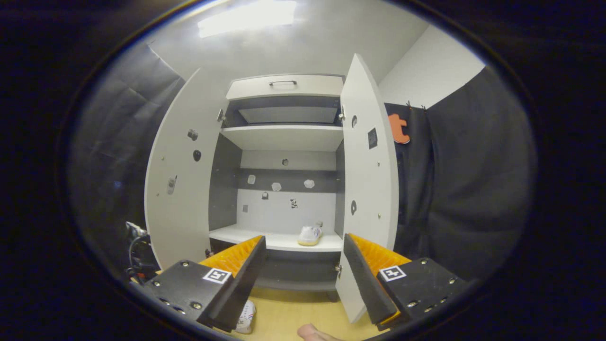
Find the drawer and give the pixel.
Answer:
column 284, row 85
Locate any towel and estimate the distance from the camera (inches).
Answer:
I can't spot any towel.
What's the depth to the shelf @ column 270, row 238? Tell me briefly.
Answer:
Measured from the camera, the shelf @ column 270, row 238 is 21.0 inches away.
